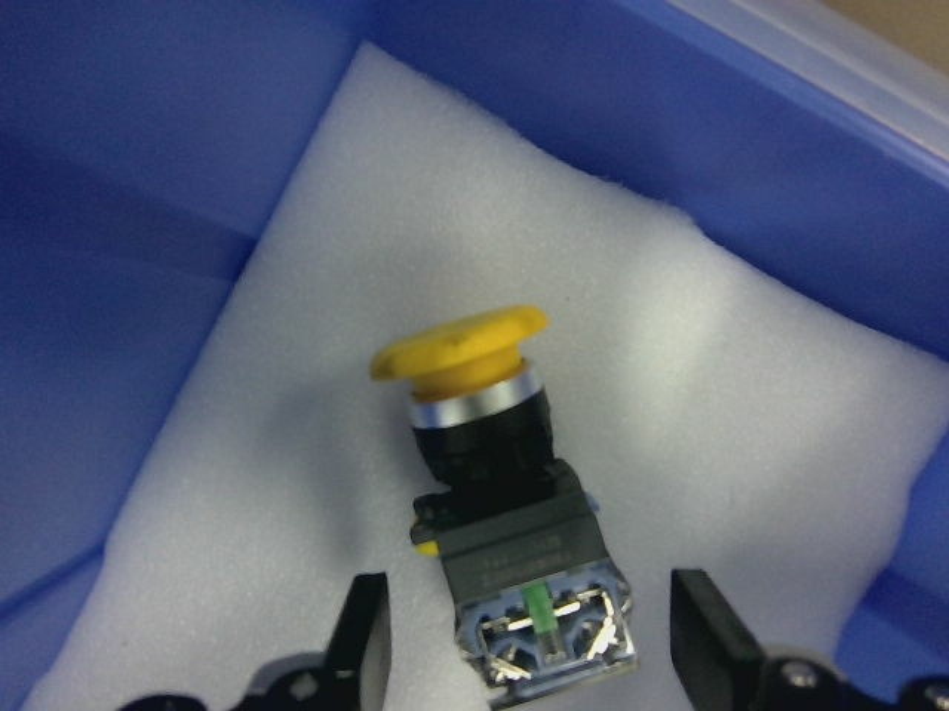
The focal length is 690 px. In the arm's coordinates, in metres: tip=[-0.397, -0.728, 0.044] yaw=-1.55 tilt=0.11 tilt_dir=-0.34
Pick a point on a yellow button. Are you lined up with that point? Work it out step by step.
Yellow button: at (455, 359)
Spot straight below the gripper: (529, 608)
Gap right in the image ≈ -0.016 m
Gap up in the image ≈ 0.058 m
Image right, in the arm's axes = (cos(yaw), sin(yaw)) = (cos(-1.55), sin(-1.55)) = (0.021, -1.000)
Image up, in the arm's axes = (-sin(yaw), cos(yaw)) = (1.000, 0.021)
Move = gap right × image right + gap up × image up = -0.016 × (0.021, -1.000) + 0.058 × (1.000, 0.021) = (0.058, 0.017) m
Target = tip + move = (-0.397, -0.728) + (0.058, 0.017) = (-0.339, -0.711) m
Distance to move = √(0.058² + 0.017²) = 0.060 m
Lined up (within 0.02 m)? 0.060 ≥ 0.02, so no
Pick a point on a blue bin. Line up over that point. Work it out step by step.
Blue bin: at (159, 122)
Spot straight below the gripper: (529, 608)
Gap right in the image ≈ -0.061 m
Gap up in the image ≈ 0.095 m
Image right, in the arm's axes = (cos(yaw), sin(yaw)) = (cos(-1.55), sin(-1.55)) = (0.021, -1.000)
Image up, in the arm's axes = (-sin(yaw), cos(yaw)) = (1.000, 0.021)
Move = gap right × image right + gap up × image up = -0.061 × (0.021, -1.000) + 0.095 × (1.000, 0.021) = (0.094, 0.063) m
Target = tip + move = (-0.397, -0.728) + (0.094, 0.063) = (-0.303, -0.665) m
Distance to move = √(0.094² + 0.063²) = 0.113 m
Lined up to begin with (within 0.02 m)? 0.113 ≥ 0.02, so no
